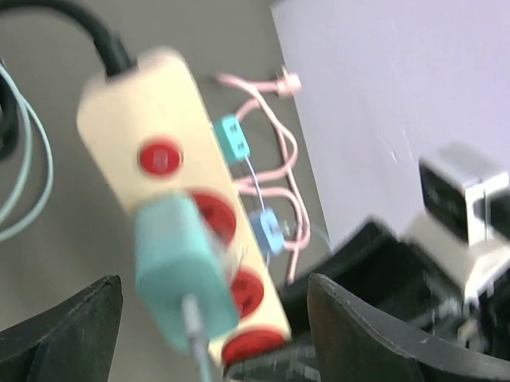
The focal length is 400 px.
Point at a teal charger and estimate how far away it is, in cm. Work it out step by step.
Location: (179, 263)
Opposite edges: (136, 289), (218, 256)
Size in the image = √((218 − 136)² + (289 − 256)²) = 88 px
Physical size ≈ 2.9 cm
Depth = focal length × physical size ÷ size in the image = 400 × 2.9 ÷ 88 = 13.2 cm
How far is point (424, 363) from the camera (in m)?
0.07
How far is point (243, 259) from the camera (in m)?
0.18
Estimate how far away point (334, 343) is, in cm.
11.5
